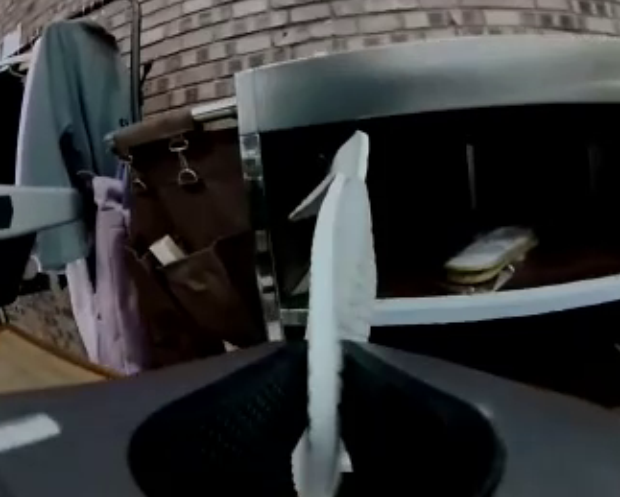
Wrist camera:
camera-to-spot at pixel (x=457, y=263) minus camera-to-spot at pixel (x=526, y=311)?
81 millimeters
camera-to-spot at pixel (x=81, y=235) minus camera-to-spot at pixel (x=400, y=311)?
125 millimeters
camera-to-spot at pixel (x=336, y=37) minus camera-to-spot at pixel (x=175, y=227)?
233 millimeters
